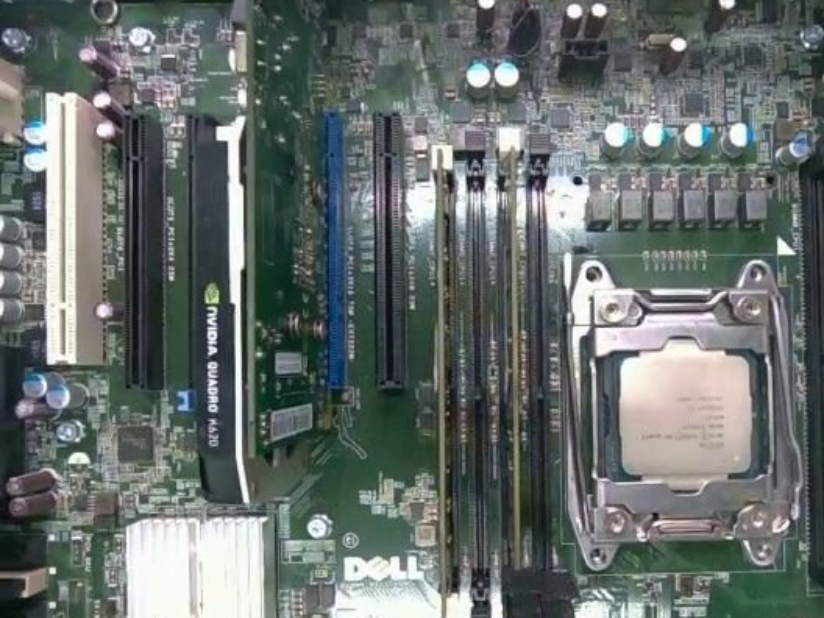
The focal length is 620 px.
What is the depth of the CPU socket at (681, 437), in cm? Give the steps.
Physical size ~ 8.2 cm
Edges: (679, 289), (684, 538)
Size in pixels = sqrt((684 - 679)**2 + (538 - 289)**2) = 249 px
Distance = focal length * physical size / size in pixels = 620 * 8.2 / 249 = 20.4 cm
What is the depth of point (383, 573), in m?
0.21
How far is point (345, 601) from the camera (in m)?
0.20
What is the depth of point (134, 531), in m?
0.19
